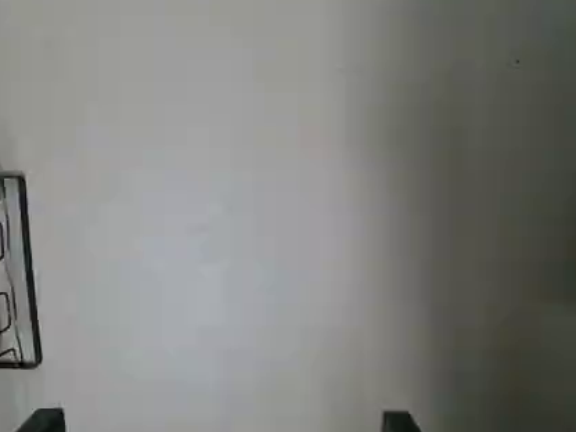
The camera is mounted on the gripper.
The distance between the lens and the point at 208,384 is 62.2 centimeters.
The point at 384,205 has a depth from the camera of 58.6 centimeters.
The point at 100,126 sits 58.3 centimeters from the camera.
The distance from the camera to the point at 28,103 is 58.1 centimeters.
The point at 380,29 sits 56.2 centimeters from the camera.
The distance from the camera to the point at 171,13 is 56.4 centimeters.
